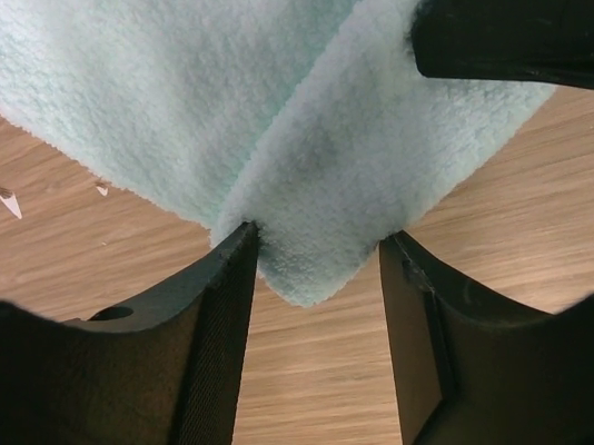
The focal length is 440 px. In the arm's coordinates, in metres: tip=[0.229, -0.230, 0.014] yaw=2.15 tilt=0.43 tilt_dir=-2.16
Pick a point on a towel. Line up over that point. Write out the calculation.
Towel: at (216, 58)
Going straight down, the gripper lands at: (322, 233)
Gap right in the image ≈ -0.032 m
Gap up in the image ≈ 0.058 m
Image right, in the arm's axes = (cos(yaw), sin(yaw)) = (cos(2.15), sin(2.15)) = (-0.547, 0.837)
Image up, in the arm's axes = (-sin(yaw), cos(yaw)) = (-0.837, -0.547)
Move = gap right × image right + gap up × image up = -0.032 × (-0.547, 0.837) + 0.058 × (-0.837, -0.547) = (-0.031, -0.059) m
Target = tip + move = (0.229, -0.230) + (-0.031, -0.059) = (0.198, -0.289) m
Length of the move = √((-0.031)² + (-0.059)²) = 0.067 m
Already lined up (within 0.02 m)? 0.067 ≥ 0.02, so no
